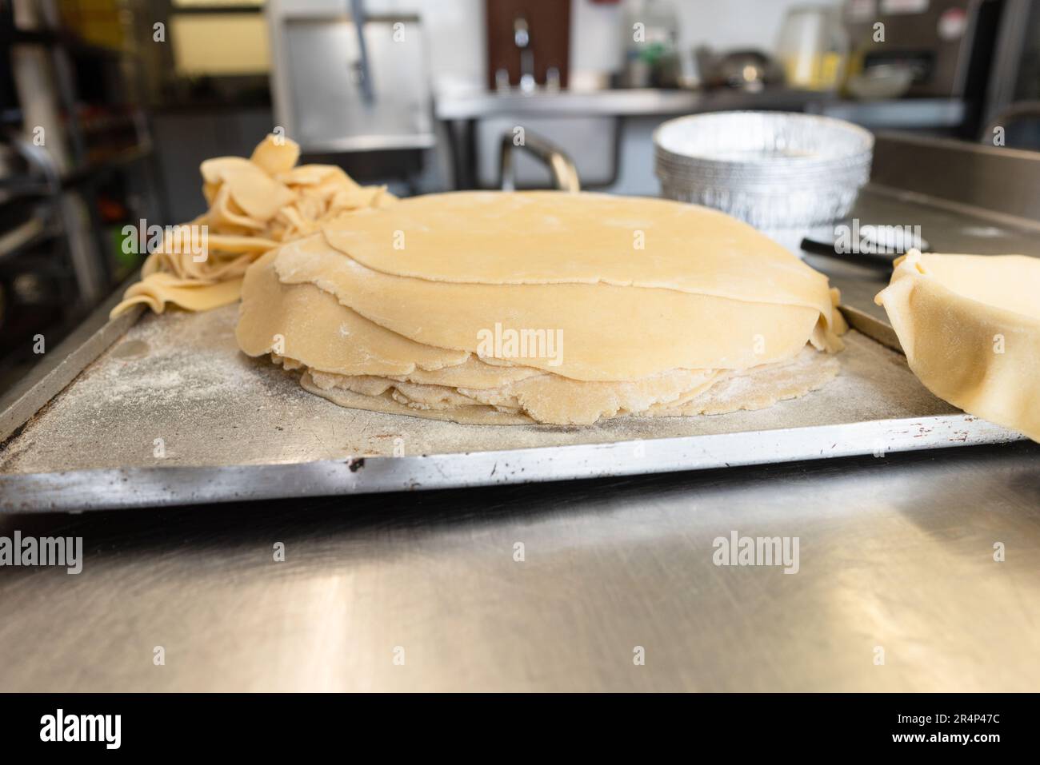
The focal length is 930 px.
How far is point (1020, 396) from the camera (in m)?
0.54
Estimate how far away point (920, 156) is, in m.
1.15
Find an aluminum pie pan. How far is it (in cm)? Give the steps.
Location: (759, 141)
Endpoints: (654, 141), (872, 142)
Size in pixels = sqrt((872 - 654)^2 + (142 - 141)^2) = 218 px
Actual size ≈ 23.0 cm
Depth = focal length * actual size / size in pixels = 930 * 23.0 / 218 = 98.1 cm
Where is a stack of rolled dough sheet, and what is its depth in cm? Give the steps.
Location: (541, 312)
Endpoints: (246, 304), (841, 320)
Size in pixels = sqrt((841 - 246)^2 + (320 - 304)^2) = 595 px
Actual size ≈ 39.4 cm
Depth = focal length * actual size / size in pixels = 930 * 39.4 / 595 = 61.6 cm
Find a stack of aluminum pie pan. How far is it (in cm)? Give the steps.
Location: (765, 165)
Endpoints: (654, 157), (869, 173)
Size in pixels = sqrt((869 - 654)^2 + (173 - 157)^2) = 216 px
Actual size ≈ 20.1 cm
Depth = focal length * actual size / size in pixels = 930 * 20.1 / 216 = 86.5 cm
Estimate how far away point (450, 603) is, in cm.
49.5
